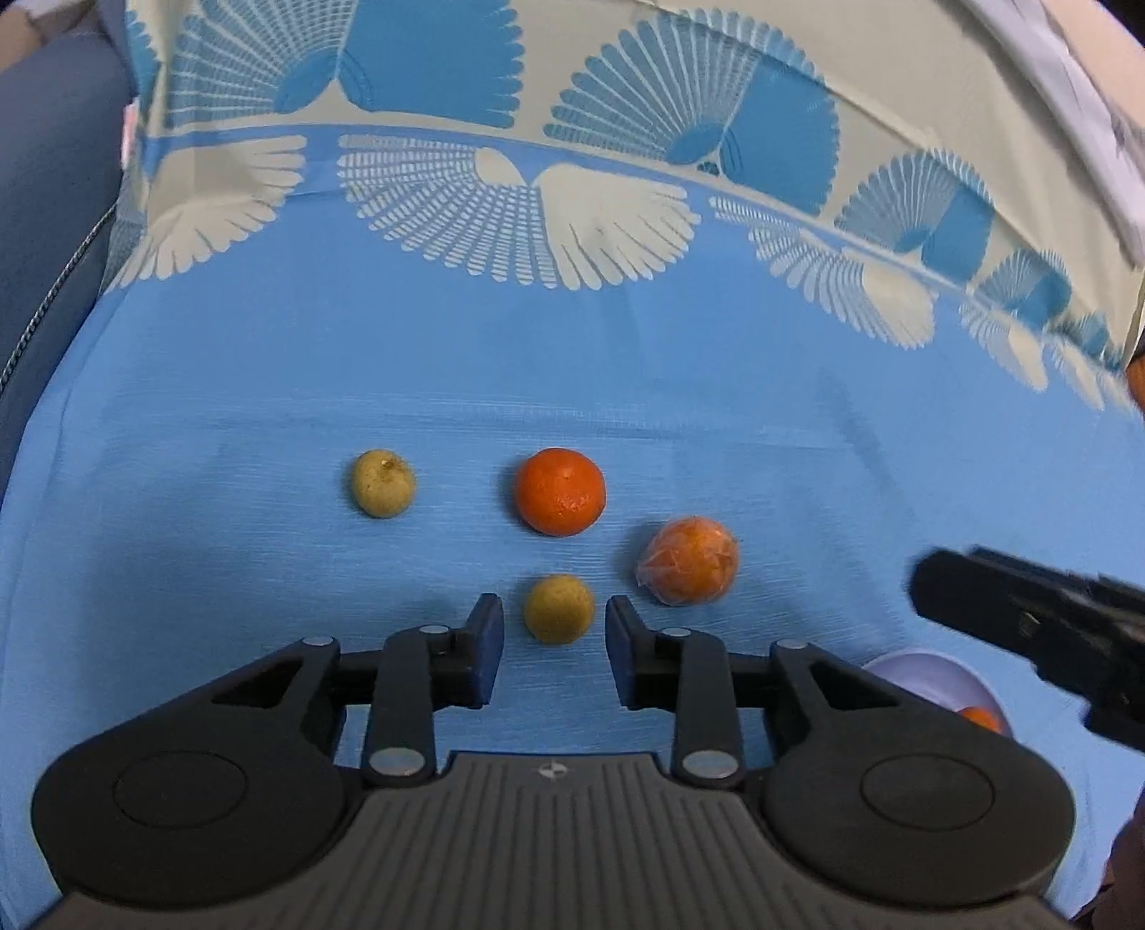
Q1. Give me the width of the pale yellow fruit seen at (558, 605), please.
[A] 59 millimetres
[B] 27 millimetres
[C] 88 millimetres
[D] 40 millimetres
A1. B

